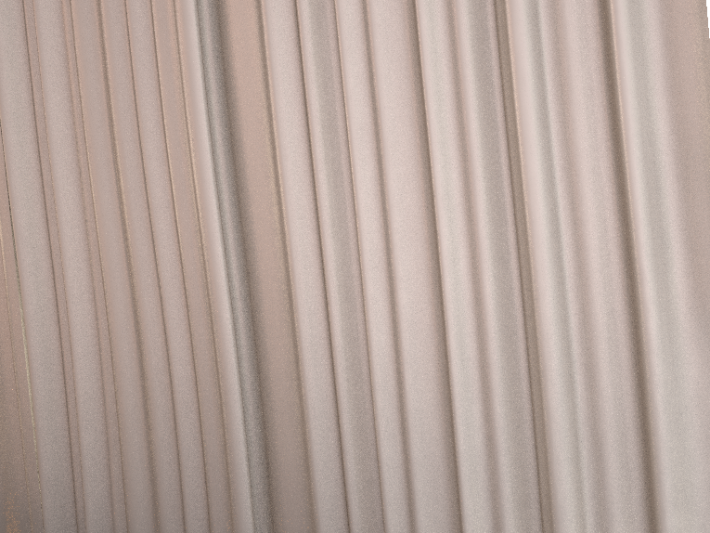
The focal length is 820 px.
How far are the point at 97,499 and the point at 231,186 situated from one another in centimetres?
61

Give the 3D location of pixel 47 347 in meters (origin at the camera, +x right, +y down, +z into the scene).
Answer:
(-0.53, 0.14, 1.46)

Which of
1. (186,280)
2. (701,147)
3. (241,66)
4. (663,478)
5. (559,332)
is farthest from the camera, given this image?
(186,280)

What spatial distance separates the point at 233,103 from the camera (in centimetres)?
112

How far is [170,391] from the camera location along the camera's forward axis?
4.23ft

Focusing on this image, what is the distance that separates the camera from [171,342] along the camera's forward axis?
4.12 feet

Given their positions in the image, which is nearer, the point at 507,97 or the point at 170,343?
the point at 507,97

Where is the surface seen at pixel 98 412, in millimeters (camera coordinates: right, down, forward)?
(-424, 241, 1402)

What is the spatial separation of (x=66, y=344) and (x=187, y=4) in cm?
64

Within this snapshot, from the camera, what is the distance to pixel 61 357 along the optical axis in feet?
4.81

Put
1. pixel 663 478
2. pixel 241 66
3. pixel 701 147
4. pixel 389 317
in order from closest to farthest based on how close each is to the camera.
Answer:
pixel 701 147
pixel 663 478
pixel 389 317
pixel 241 66

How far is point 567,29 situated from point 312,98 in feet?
1.12

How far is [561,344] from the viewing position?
851 millimetres

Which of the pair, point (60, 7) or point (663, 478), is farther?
point (60, 7)

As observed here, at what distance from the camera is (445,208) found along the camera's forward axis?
91cm

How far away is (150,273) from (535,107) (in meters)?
0.69

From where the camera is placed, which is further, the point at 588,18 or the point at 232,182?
the point at 232,182

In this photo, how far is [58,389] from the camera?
1.47m

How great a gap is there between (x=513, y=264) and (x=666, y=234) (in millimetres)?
182

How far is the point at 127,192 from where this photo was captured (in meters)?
1.27

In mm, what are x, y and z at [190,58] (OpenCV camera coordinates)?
(-226, -286, 1128)

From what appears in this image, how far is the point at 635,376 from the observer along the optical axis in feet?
2.72

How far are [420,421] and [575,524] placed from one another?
0.21 metres
